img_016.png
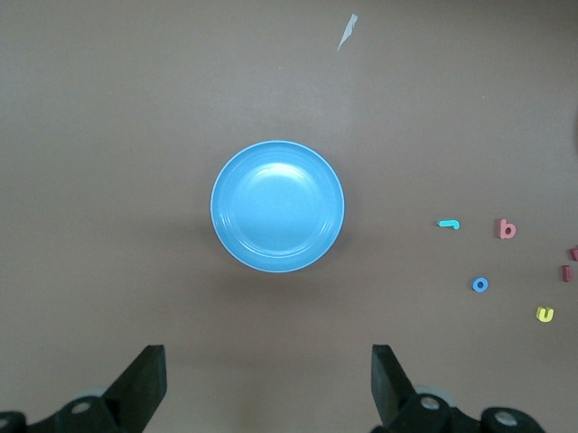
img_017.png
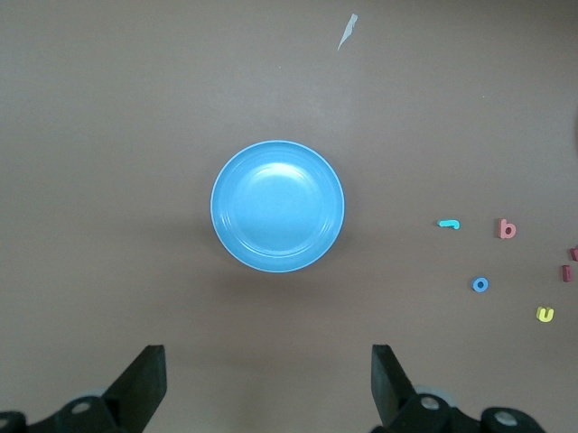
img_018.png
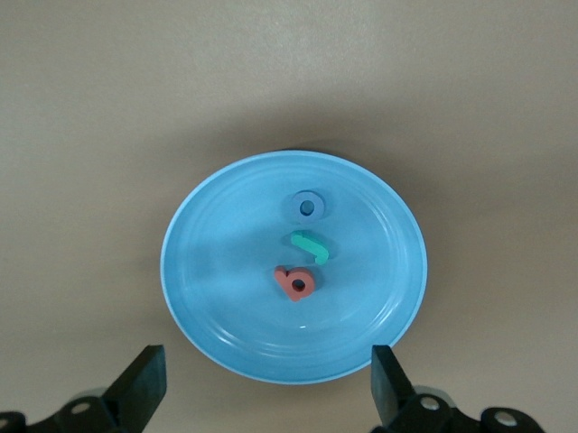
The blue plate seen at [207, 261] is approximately 19.4 centimetres in width.
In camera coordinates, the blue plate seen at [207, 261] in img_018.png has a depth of 27.3 centimetres.
